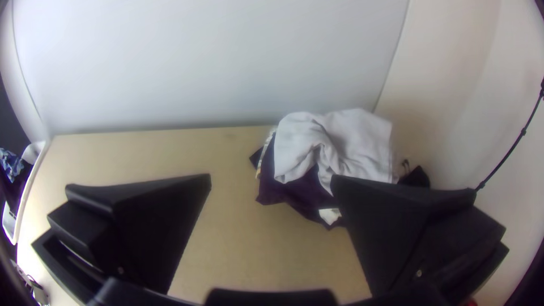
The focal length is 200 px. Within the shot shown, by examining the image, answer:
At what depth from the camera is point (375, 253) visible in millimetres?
61

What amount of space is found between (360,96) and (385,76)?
14.1cm

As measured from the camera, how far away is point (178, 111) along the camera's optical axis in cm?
62.9

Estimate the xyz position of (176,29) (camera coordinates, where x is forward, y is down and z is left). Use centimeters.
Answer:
(44.3, -28.1, 26.8)

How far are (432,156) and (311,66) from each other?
4.795ft

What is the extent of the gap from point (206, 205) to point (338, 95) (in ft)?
1.93

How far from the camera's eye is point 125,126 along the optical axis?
62.3 cm

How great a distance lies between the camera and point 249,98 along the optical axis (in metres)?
0.65

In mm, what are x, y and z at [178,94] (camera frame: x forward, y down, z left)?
(585, -117, 312)

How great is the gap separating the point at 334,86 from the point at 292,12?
1.034 ft

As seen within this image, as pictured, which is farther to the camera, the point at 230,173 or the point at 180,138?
the point at 180,138

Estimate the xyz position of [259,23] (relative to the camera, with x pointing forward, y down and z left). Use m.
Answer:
(0.483, -0.295, 0.035)

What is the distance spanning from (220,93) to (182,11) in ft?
0.97

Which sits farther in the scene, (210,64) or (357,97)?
(357,97)

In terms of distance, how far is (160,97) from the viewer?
0.58 m

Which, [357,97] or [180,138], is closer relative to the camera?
[180,138]

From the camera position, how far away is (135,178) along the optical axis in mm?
416

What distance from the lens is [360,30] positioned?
0.53m

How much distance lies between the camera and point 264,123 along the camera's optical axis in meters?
0.74

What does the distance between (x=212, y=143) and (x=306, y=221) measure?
329 millimetres

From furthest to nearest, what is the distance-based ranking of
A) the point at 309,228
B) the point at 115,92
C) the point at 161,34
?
the point at 115,92, the point at 161,34, the point at 309,228

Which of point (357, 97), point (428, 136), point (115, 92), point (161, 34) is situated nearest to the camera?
point (161, 34)

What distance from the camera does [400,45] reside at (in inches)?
22.58
